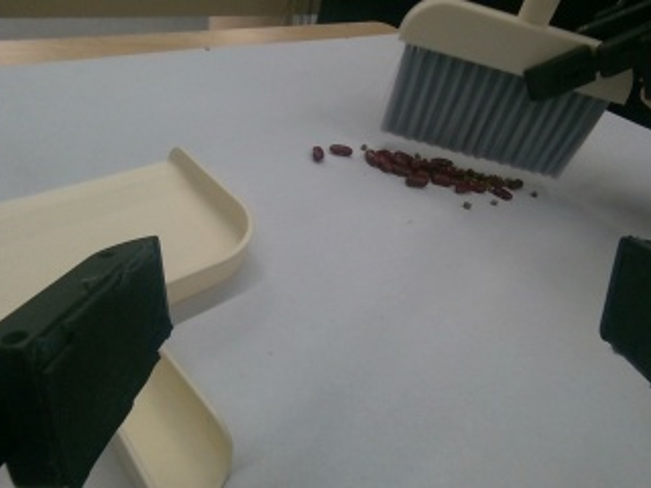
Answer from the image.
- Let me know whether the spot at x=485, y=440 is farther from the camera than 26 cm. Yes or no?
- no
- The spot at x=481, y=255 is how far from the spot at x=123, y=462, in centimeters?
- Straight line: 21 cm.
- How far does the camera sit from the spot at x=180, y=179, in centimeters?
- About 26 cm from the camera.
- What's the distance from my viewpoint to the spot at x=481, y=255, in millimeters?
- I'd estimate 267 mm.
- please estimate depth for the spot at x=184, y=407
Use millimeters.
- Depth: 162 mm.
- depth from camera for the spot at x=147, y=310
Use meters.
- I'd estimate 0.08 m.
